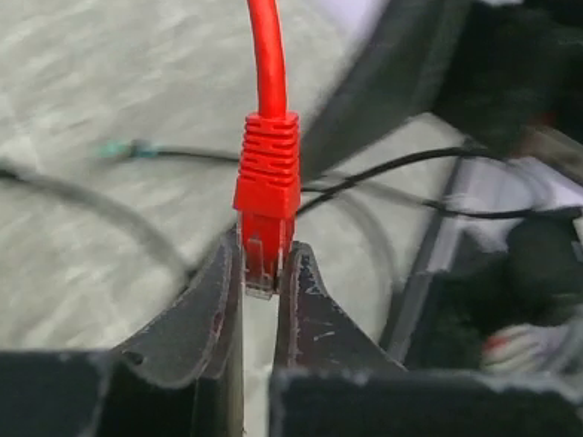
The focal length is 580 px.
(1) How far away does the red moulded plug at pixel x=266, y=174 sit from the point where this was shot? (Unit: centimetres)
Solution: 12.9 centimetres
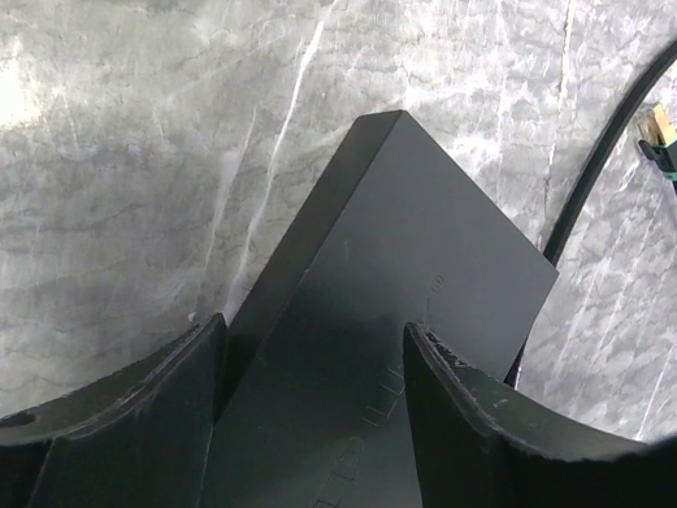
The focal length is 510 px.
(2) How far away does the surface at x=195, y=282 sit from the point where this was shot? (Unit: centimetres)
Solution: 15.2 centimetres
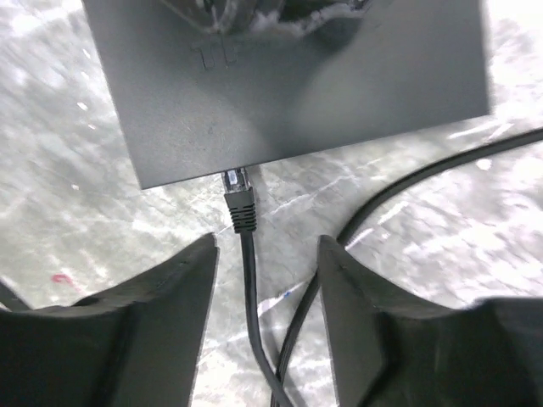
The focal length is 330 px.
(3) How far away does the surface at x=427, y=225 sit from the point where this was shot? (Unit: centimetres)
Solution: 17.8 centimetres
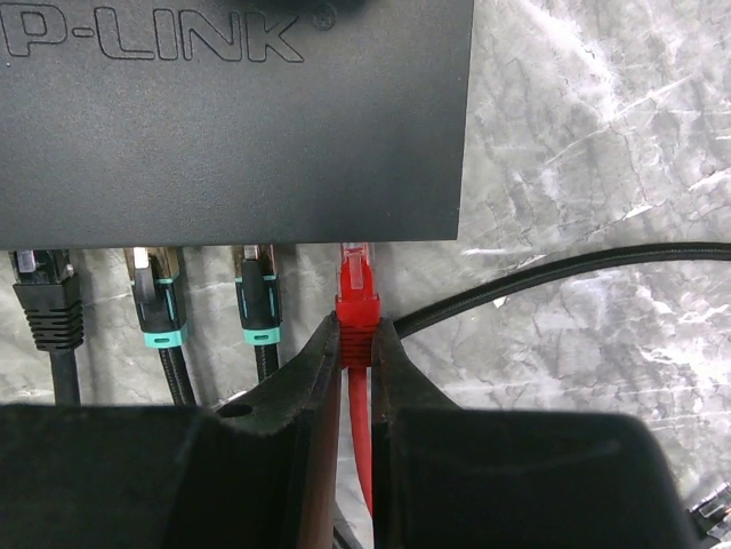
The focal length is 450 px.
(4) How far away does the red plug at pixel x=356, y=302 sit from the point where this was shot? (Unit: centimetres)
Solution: 13.1 centimetres
